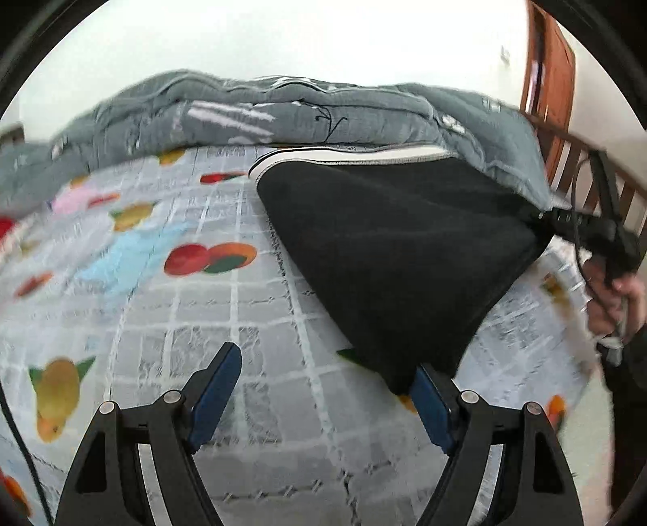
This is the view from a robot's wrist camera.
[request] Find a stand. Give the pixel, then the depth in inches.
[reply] I don't see the stand anywhere in the frame.
[request] Estimate the camera's range to the point at (349,79). In inches, please.
[reply] I'd estimate 24.4 inches.
[request] Point to a white striped waistband, then give the depth in inches.
[reply] (348,156), 11.2 inches
